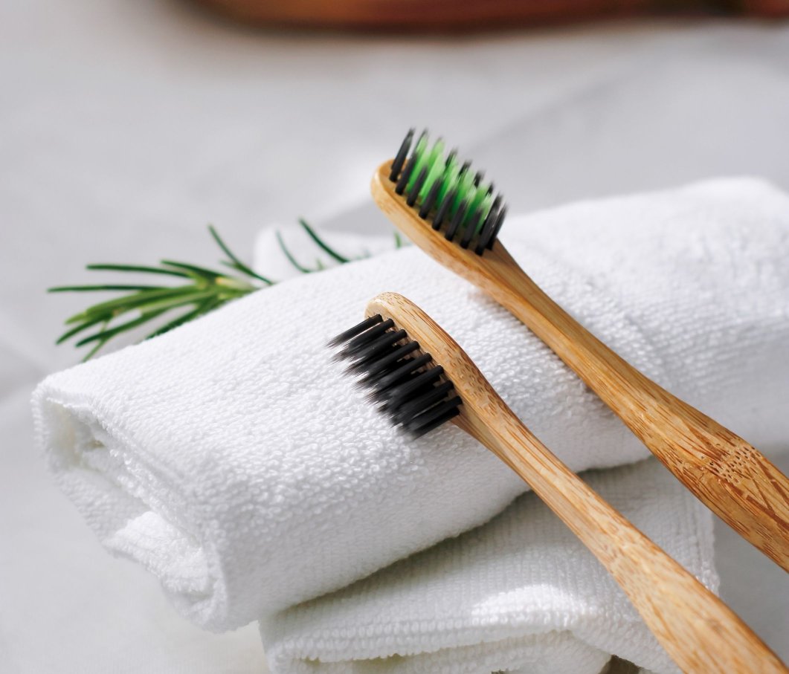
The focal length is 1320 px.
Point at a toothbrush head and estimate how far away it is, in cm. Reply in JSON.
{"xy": [398, 374], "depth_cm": 24.1}
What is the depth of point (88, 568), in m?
0.284
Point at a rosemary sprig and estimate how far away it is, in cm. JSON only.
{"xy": [173, 298], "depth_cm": 32.0}
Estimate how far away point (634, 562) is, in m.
0.218
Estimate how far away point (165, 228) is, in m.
0.400
